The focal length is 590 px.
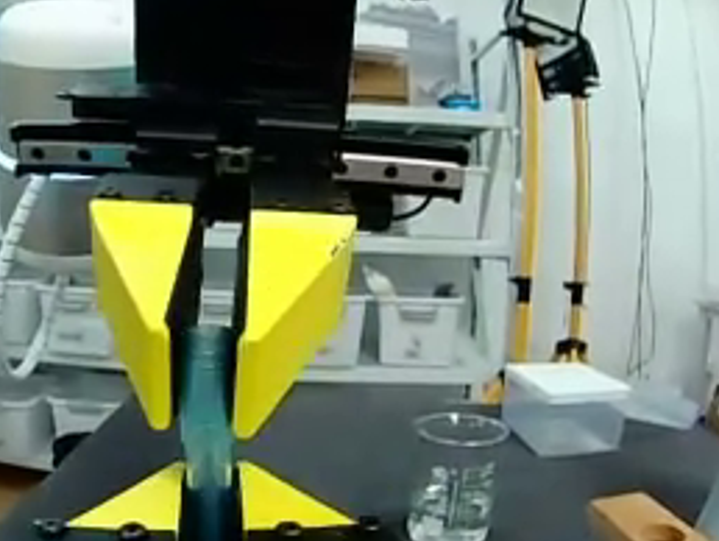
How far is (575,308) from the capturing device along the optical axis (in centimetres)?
200.7

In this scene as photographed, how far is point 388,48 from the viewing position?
6.439ft

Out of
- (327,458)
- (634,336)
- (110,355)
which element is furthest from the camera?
(634,336)

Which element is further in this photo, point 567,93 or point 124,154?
point 567,93

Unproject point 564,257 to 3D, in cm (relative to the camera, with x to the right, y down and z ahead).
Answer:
(88.5, -4.9, 241.6)

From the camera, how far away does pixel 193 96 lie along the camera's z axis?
16.1 centimetres

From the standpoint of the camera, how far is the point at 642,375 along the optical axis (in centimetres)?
251.4

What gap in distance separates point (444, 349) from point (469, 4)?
150.0cm

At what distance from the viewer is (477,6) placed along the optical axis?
2.388 meters

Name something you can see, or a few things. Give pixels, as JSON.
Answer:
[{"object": "beaker", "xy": [455, 483]}]

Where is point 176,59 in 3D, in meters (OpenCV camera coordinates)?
(-0.053, -0.064, 0.163)

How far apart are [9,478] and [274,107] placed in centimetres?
225.1

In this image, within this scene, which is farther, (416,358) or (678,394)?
(416,358)

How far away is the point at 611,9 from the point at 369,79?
1382 mm

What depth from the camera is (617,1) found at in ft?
8.073

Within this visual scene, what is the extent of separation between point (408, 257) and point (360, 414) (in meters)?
1.645

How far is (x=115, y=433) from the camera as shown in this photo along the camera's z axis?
53.8cm

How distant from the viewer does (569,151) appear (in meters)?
2.417
